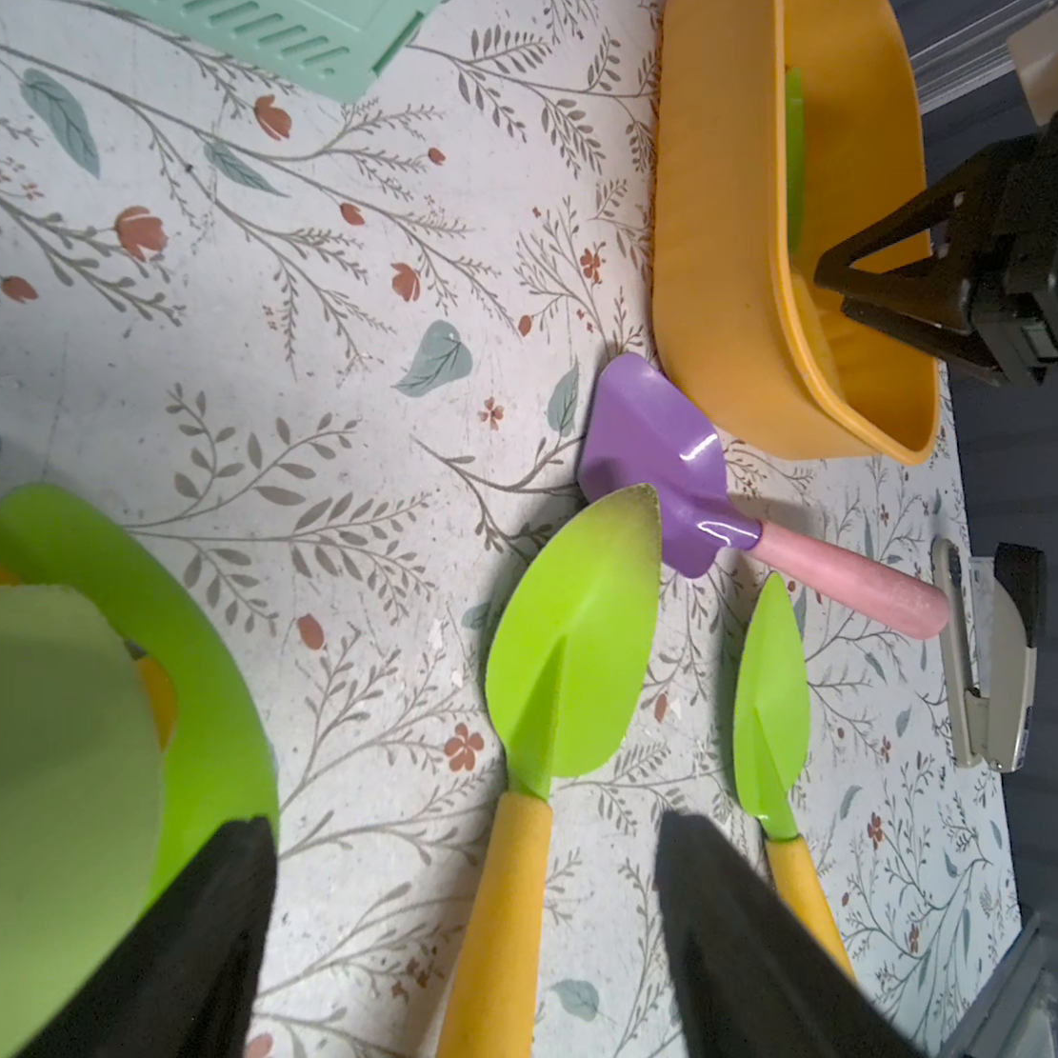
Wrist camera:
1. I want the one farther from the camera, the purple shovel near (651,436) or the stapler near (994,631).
Comparing how far the purple shovel near (651,436) and the stapler near (994,631) are from the camera, the farther is the stapler.
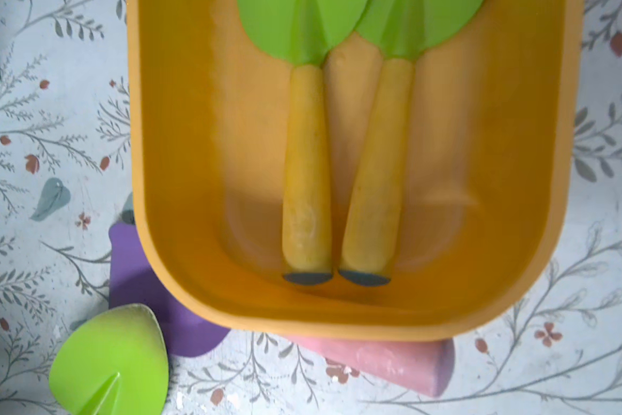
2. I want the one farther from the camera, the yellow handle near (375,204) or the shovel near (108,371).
Comparing how far the yellow handle near (375,204) and the shovel near (108,371) are from the camera, the farther is the shovel.
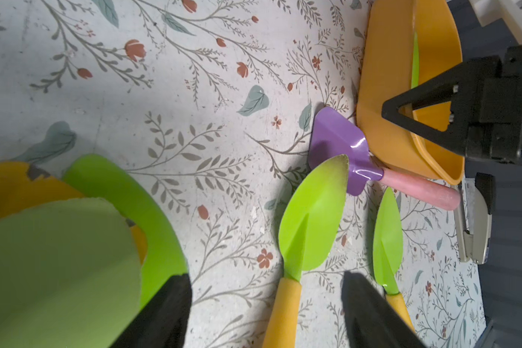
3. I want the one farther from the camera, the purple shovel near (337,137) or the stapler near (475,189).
Comparing how far the purple shovel near (337,137) and the stapler near (475,189) are from the camera, the farther is the stapler.
